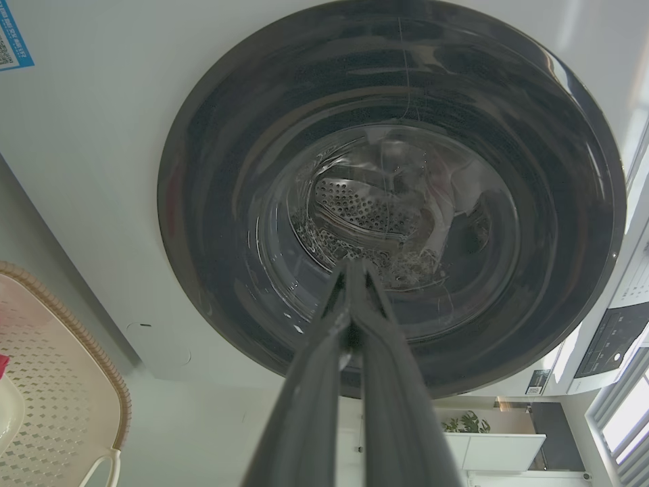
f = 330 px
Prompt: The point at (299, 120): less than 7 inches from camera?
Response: no

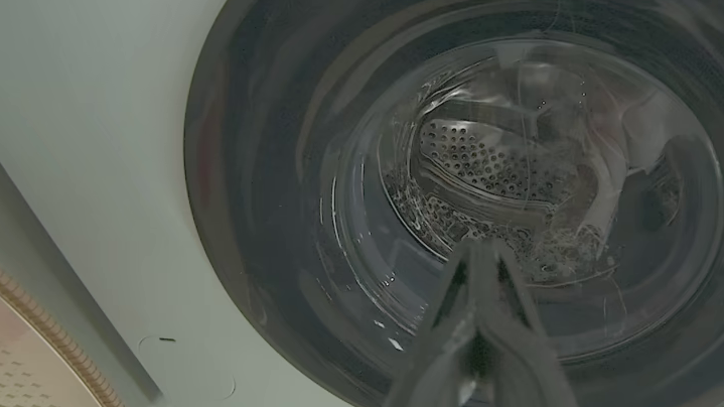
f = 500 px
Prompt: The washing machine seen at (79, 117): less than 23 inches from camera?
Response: yes

